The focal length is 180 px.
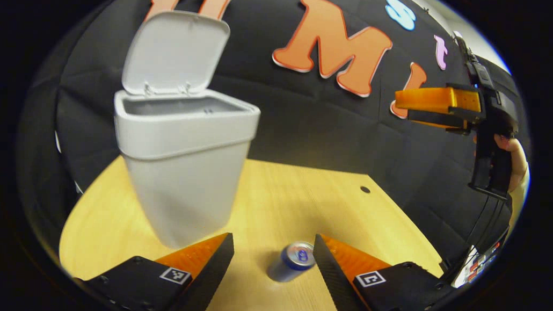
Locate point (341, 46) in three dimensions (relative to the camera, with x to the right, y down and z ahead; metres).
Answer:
(0.194, -0.369, 0.388)

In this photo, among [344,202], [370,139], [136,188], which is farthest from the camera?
[370,139]

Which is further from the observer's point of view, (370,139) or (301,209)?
(370,139)

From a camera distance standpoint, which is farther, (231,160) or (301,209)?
(301,209)

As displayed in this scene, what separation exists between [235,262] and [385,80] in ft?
2.55

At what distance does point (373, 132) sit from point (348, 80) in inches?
11.70

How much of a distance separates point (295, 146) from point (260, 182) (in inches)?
7.82

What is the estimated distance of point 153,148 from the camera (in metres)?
0.15

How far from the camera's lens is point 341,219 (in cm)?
49.2

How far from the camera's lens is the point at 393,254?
0.36 meters

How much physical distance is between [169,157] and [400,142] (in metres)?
0.88

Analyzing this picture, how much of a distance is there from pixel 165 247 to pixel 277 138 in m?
0.51

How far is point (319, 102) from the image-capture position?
0.52m

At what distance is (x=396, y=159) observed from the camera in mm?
731

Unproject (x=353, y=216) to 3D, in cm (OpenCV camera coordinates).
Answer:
(26.7, 23.5, 51.9)

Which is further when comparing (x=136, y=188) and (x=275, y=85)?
(x=275, y=85)

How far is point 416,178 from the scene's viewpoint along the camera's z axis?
0.81 m

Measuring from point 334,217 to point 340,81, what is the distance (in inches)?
19.31

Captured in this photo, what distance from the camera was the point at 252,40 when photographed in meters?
0.36

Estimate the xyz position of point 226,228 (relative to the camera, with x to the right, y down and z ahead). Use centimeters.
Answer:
(-12.2, 20.1, 37.3)

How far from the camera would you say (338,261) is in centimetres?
9.0

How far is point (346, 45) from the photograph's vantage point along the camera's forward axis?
1.270 ft

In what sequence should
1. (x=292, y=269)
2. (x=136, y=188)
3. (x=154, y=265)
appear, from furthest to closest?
(x=292, y=269), (x=136, y=188), (x=154, y=265)
